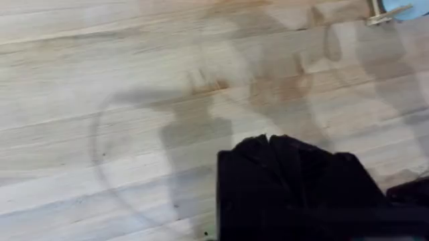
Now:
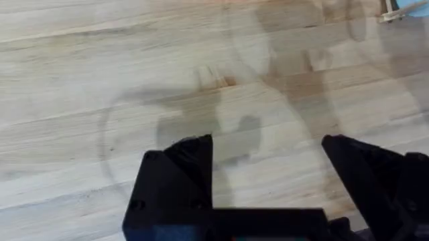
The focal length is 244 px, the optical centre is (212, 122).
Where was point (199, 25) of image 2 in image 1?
[191, 28]
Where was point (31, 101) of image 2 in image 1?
[20, 106]
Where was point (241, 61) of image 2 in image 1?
[233, 64]
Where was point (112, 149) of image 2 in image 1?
[104, 154]
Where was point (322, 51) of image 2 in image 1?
[313, 54]
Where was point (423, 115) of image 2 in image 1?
[411, 116]
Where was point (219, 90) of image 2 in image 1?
[212, 93]
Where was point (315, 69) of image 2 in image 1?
[306, 72]
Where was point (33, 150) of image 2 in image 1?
[23, 156]
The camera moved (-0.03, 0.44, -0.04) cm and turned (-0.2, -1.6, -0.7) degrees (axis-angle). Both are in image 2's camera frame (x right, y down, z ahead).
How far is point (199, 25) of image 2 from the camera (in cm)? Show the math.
In image 1: (191, 28)
Lens distortion: small
With the camera's turn undone = (191, 28) rotated by (0.2, 1.6, 0.7) degrees = (199, 27)
Shift in y = 27 − 25 = 2 px, too small to triangulate
Estimated depth ≈ 45.9 cm
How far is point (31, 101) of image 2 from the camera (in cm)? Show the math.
In image 1: (20, 106)
Lens distortion: small
With the camera's turn undone = (20, 106) rotated by (0.2, 1.6, 0.7) degrees = (31, 103)
Shift in y = 103 − 101 = 2 px, too small to triangulate
Estimated depth ≈ 41.8 cm
